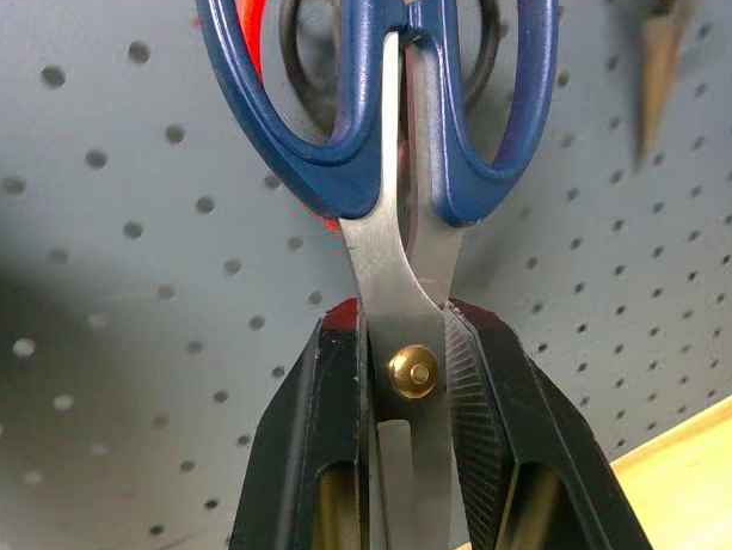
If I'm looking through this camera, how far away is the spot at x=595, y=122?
about 202 millimetres
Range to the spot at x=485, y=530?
about 69 millimetres
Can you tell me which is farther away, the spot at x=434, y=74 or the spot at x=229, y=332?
the spot at x=229, y=332
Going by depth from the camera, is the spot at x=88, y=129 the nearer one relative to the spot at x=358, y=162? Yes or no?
no
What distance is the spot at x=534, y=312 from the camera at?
about 231 millimetres
